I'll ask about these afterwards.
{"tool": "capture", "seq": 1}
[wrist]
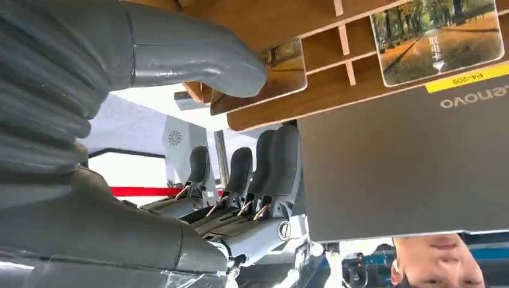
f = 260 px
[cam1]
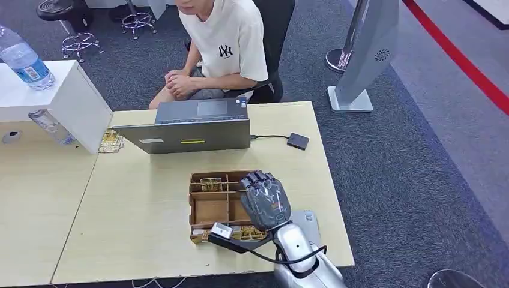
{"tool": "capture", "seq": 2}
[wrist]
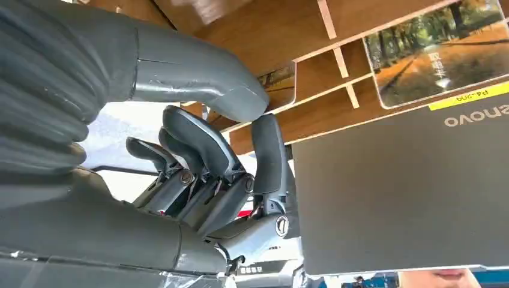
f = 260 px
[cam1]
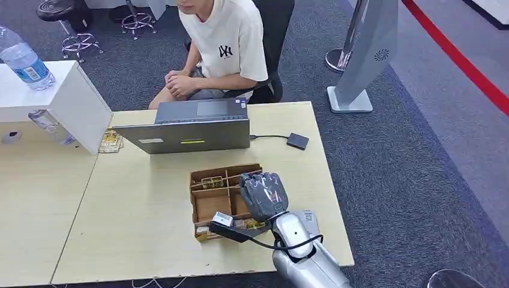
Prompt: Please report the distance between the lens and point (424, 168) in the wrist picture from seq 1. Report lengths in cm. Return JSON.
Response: {"estimate_cm": 23.8}

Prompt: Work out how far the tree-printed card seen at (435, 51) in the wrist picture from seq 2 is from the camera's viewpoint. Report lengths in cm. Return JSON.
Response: {"estimate_cm": 12.7}

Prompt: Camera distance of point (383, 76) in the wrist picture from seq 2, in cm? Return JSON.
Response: {"estimate_cm": 13.9}

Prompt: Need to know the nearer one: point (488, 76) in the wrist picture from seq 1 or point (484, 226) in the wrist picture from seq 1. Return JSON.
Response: {"estimate": "point (484, 226) in the wrist picture from seq 1"}

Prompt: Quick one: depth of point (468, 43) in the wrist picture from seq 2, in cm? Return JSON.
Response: {"estimate_cm": 12.1}

